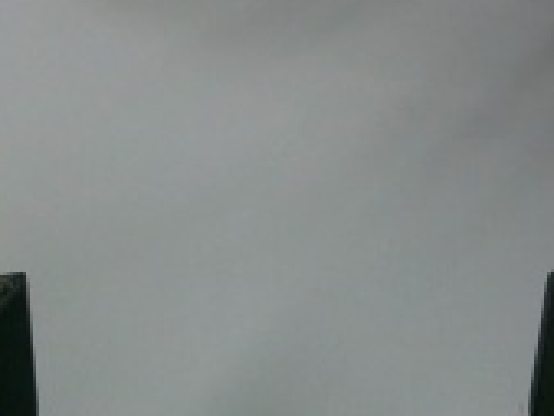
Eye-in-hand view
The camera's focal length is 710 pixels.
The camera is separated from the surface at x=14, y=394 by 8.6 centimeters.
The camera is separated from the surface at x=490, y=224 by 23.1 centimeters.
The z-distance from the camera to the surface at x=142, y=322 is 18.0 centimeters.
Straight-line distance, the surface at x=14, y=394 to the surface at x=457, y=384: 13.1 centimeters.
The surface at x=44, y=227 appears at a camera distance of 19.6 centimeters.
